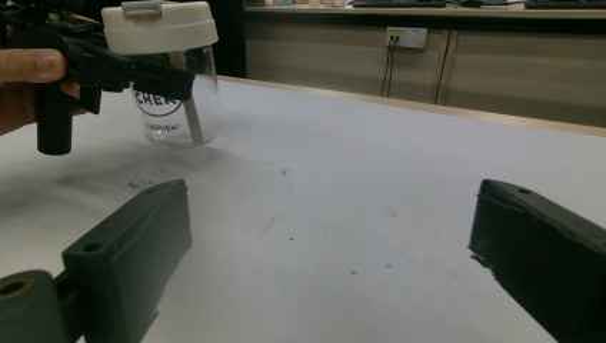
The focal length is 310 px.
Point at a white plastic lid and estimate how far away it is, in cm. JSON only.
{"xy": [156, 26], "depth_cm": 21.4}
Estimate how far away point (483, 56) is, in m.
1.300
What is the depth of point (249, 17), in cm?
163.3
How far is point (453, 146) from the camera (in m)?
0.331
